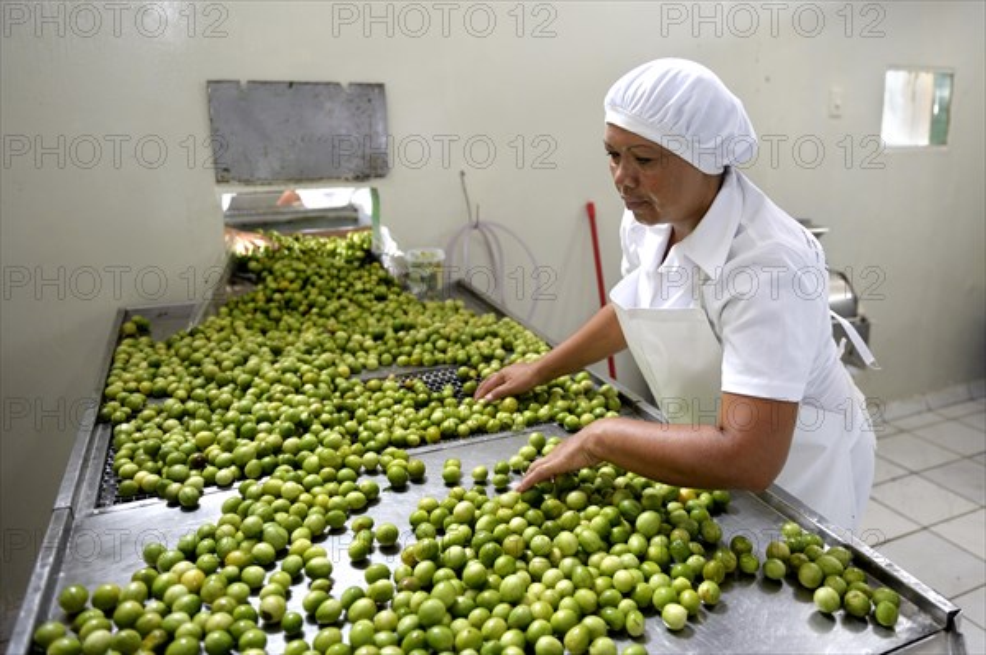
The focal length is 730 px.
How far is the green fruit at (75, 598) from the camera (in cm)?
134.3
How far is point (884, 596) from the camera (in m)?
1.332
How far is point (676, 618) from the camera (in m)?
1.316
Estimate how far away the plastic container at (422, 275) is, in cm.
350.1
